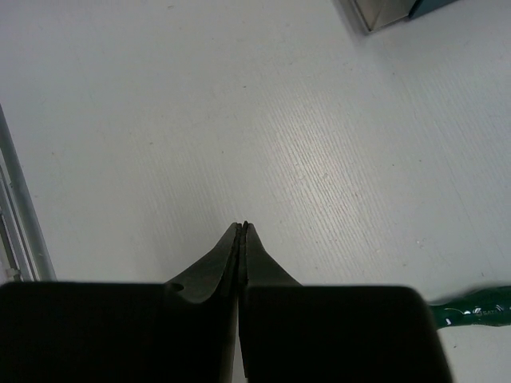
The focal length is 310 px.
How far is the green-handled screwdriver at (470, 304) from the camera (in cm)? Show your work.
Real span ~ 2.5 cm
Opposite edges: (470, 293), (471, 324)
Span in the image = sqrt((471 - 470)**2 + (324 - 293)**2) = 31 px
Distance = focal length * real span / span in the image = 310 * 2.5 / 31 = 25.0 cm
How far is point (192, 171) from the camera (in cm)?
30.4
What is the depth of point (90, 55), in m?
0.321
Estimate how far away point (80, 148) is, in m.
0.313
